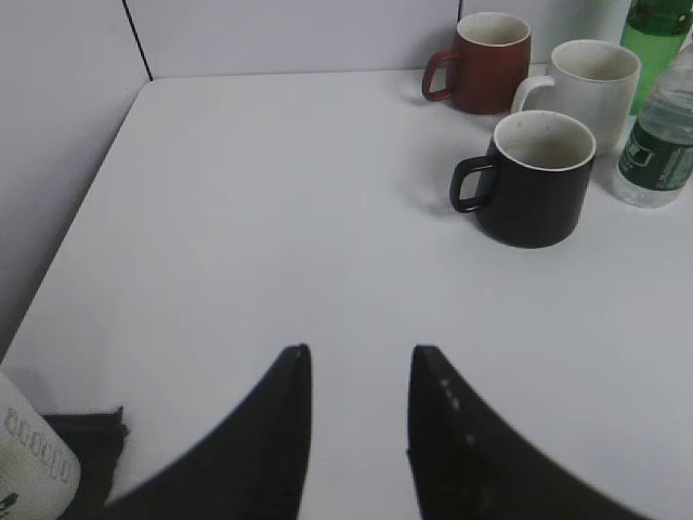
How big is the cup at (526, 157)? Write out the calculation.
True size ≈ 11.3 cm
Endpoints: (504, 241), (539, 110)
Size in pixels = sqrt((539 - 504)^2 + (241 - 110)^2) = 136 px
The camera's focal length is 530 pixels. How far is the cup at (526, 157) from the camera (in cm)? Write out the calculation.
Depth = focal length * true size / size in pixels = 530 * 11.3 / 136 = 44.0 cm
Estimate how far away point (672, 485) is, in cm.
32.0
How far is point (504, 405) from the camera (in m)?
0.360
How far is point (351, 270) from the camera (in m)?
0.449
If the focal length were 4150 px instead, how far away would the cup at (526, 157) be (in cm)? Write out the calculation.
Depth = focal length * true size / size in pixels = 4150 * 11.3 / 136 = 344.8 cm
